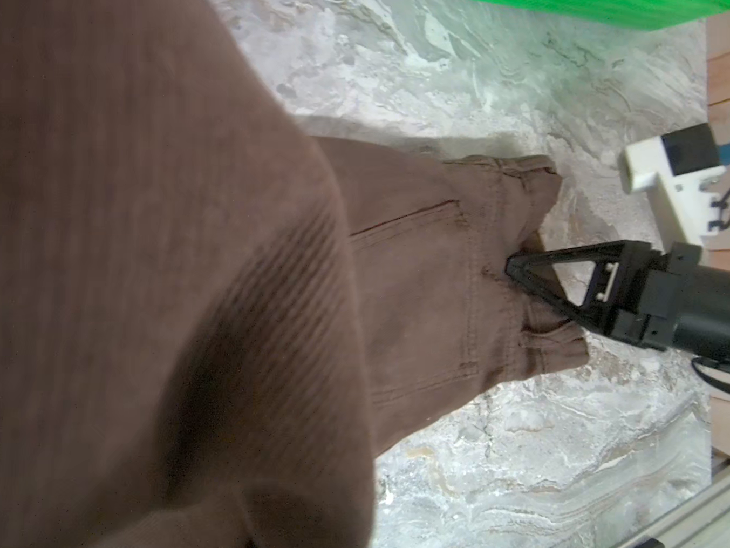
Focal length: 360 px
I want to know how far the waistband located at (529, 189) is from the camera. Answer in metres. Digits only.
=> 0.333
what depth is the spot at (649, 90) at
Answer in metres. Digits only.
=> 0.463
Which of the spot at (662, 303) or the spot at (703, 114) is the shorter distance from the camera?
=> spot at (662, 303)
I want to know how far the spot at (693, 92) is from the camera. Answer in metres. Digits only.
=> 0.509
